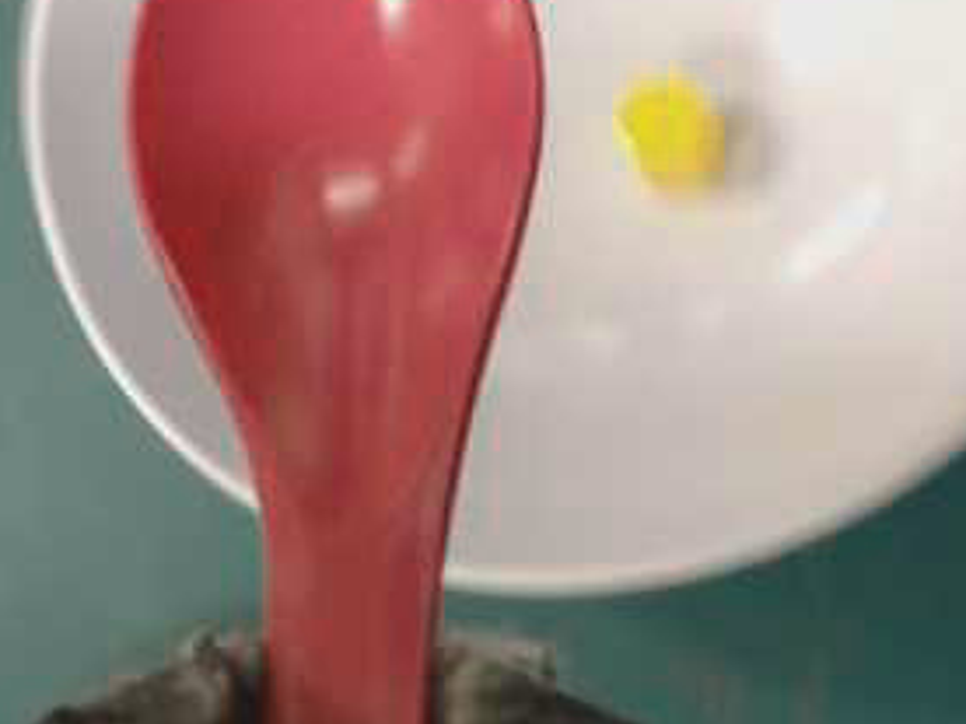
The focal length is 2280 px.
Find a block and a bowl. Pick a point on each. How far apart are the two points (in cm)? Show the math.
Block: at (670, 134), depth ≈ 32.6 cm
Bowl: at (953, 351), depth ≈ 29.2 cm
Gap across the image ≈ 4.7 cm
Depth gap = 32.6 - 29.2 = 3.4 cm
Total distance = √(gap across the image² + depth gap²) = √(4.7² + 3.4²) = 5.8 cm
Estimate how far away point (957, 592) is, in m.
0.33
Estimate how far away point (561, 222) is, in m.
0.34
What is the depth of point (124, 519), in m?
0.37
